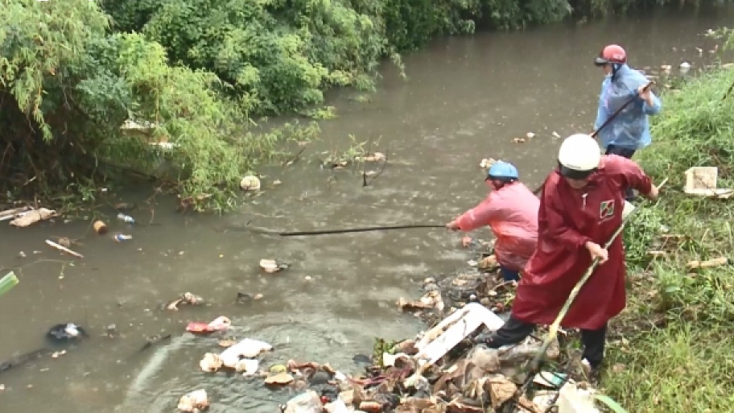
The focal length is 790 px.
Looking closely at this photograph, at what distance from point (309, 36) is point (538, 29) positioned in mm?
9013

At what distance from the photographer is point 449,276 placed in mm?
5866

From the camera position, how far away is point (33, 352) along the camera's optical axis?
16.2 feet

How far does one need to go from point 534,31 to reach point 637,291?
13859 millimetres

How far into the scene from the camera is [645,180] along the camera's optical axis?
12.4 ft

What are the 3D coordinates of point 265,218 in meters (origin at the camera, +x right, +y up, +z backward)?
(-0.87, -0.10, -6.90)

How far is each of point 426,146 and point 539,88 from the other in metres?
3.78

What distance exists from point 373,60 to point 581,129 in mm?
3939

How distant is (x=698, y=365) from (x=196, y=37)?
7585 millimetres

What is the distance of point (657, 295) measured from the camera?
4.38 metres

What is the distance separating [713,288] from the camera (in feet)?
14.2

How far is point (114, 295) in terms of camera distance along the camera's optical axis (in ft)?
18.4

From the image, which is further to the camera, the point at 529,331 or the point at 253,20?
the point at 253,20

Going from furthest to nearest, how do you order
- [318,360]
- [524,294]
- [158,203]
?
[158,203] → [318,360] → [524,294]

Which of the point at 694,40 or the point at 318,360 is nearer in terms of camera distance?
the point at 318,360

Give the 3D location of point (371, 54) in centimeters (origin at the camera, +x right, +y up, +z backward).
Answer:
(7, 238, -1228)

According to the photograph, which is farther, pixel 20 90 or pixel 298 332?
pixel 20 90

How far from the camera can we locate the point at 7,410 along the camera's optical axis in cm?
439

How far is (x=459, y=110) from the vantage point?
10.6 metres

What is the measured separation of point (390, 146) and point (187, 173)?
2.50 m

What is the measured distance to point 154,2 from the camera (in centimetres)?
997

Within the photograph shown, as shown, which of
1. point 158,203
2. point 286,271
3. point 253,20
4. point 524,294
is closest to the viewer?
point 524,294

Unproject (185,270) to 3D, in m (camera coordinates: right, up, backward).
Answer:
(-1.35, -0.47, -5.99)
